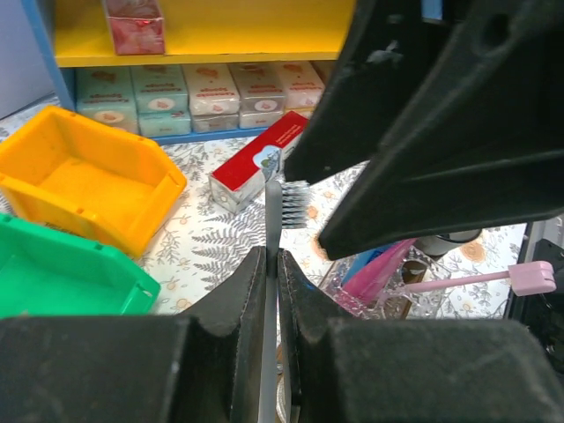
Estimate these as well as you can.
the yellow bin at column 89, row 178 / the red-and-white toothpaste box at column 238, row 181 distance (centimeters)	19.6
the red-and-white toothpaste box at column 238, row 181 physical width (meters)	0.059
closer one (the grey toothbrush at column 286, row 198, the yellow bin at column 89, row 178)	grey toothbrush
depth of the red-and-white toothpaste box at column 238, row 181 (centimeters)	43.4
